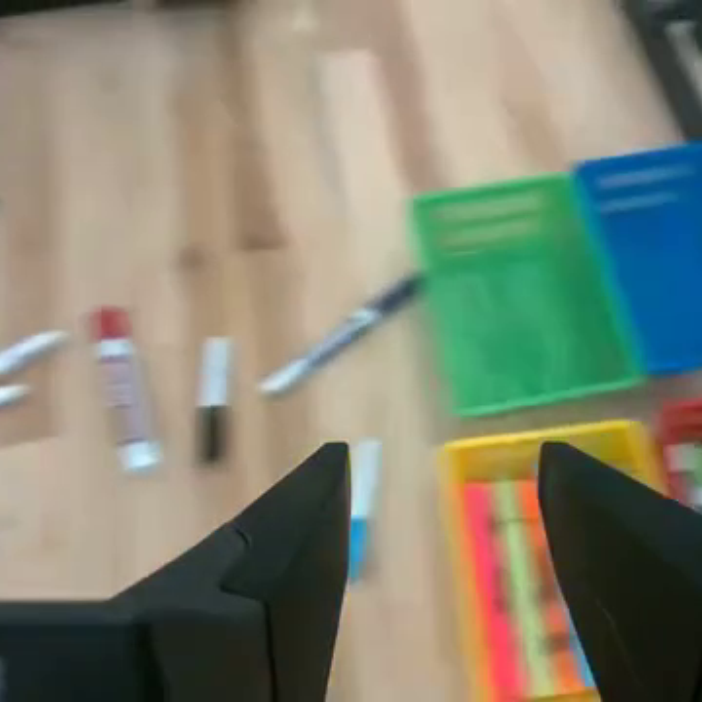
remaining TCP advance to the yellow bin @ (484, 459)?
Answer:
23 cm.
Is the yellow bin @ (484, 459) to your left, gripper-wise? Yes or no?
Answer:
No.
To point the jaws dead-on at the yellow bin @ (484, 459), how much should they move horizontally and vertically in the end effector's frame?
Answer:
Right 5 cm, down 13 cm.
